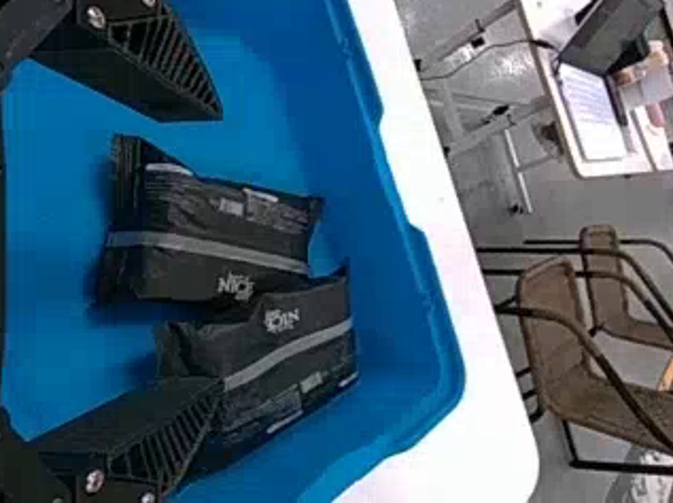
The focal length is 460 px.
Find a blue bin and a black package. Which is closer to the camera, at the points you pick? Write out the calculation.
Blue bin: pixel (296, 141), depth ≈ 34.8 cm
Black package: pixel (206, 240), depth ≈ 24.3 cm
Compare the depths: 24.3 < 34.8
Answer: black package
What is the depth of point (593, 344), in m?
1.055
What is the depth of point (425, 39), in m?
2.080
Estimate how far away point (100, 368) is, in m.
0.223
